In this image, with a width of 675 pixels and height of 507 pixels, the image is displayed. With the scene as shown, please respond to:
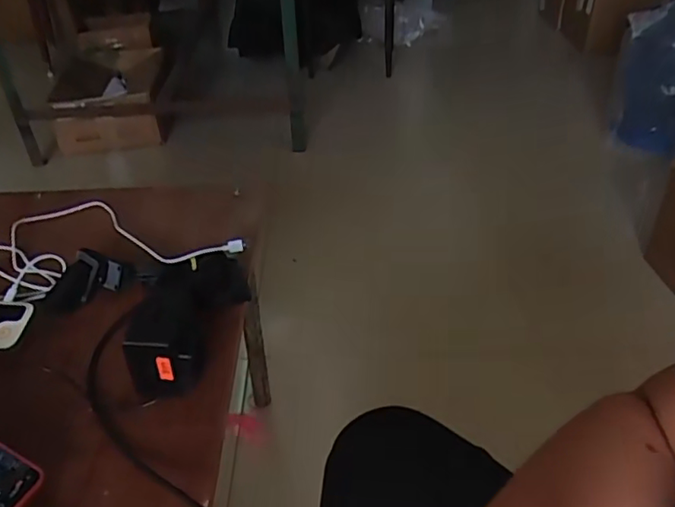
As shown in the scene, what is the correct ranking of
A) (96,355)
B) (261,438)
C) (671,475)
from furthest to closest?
(261,438), (96,355), (671,475)

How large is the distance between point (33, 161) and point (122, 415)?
1511 millimetres

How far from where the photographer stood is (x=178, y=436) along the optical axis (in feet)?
1.708

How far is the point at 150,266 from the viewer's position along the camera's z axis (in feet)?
2.243

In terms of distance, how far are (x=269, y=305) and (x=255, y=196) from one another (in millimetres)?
257

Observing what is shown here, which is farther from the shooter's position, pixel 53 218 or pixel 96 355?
pixel 53 218

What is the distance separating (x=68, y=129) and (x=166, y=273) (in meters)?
1.271

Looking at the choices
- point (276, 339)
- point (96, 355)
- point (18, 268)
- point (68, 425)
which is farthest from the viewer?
point (276, 339)

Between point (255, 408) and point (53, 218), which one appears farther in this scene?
point (255, 408)

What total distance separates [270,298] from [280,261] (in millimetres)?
84

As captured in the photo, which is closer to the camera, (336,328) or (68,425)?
(68,425)

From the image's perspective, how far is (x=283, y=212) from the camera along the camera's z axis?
107.2cm

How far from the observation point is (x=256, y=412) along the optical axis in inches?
44.46

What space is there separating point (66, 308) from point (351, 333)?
29.58 inches

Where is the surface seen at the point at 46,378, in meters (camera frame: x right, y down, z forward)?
(-0.278, 0.120, 0.563)

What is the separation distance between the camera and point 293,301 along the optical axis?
3.984 ft

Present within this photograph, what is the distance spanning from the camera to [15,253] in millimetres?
732

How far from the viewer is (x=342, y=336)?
129.9cm

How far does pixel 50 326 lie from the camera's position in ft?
2.045

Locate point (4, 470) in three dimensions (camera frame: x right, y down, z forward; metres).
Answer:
(-0.260, 0.169, 0.459)

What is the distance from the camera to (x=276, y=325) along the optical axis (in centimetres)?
121.5

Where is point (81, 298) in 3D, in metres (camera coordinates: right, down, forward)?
(-0.283, 0.050, 0.653)

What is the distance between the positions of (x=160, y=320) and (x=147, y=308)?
0.152 ft
